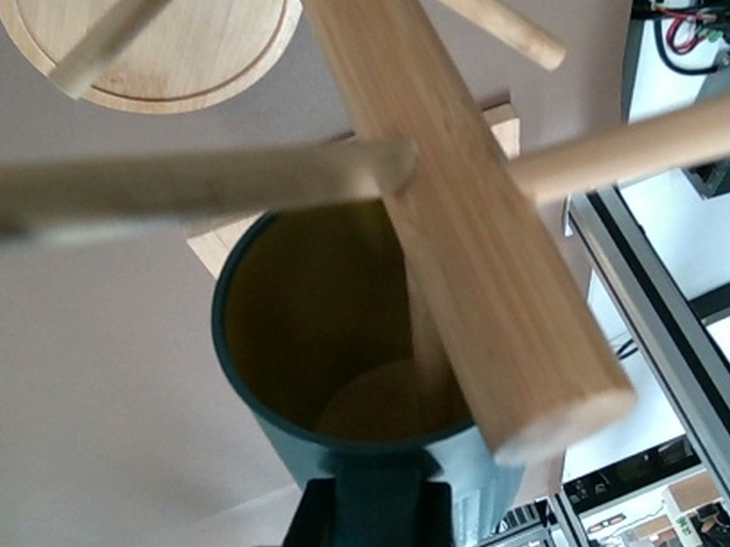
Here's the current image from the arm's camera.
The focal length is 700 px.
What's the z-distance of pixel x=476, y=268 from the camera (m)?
Roughly 0.107 m
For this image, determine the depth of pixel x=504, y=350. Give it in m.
Roughly 0.100 m
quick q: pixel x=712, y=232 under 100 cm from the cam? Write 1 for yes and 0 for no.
1
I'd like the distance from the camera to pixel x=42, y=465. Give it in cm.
Roughly 70.0 cm
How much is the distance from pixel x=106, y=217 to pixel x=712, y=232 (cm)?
Roughly 80.2 cm
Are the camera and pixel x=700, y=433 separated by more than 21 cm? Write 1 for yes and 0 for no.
1
